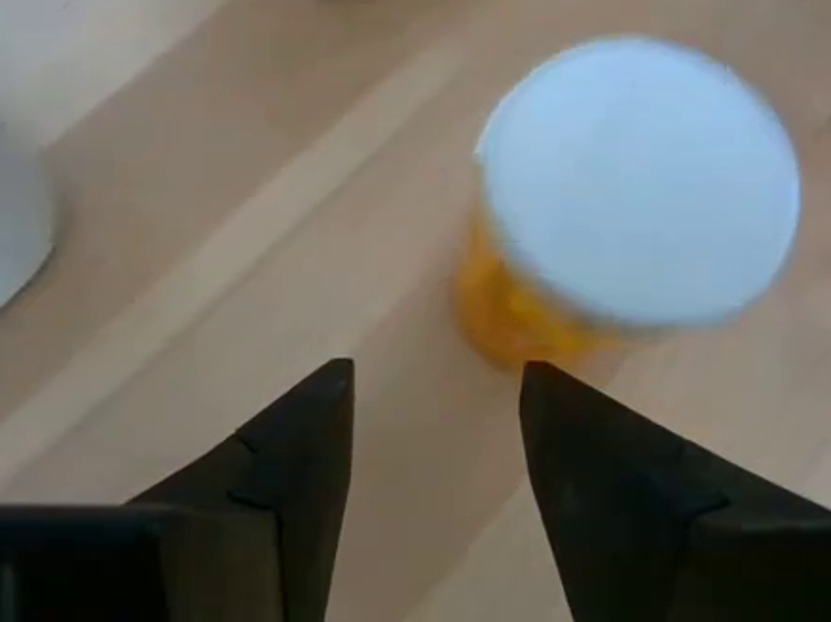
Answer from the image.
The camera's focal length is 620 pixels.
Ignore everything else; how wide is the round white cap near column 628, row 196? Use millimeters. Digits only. 47
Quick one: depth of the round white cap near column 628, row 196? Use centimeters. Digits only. 8.8
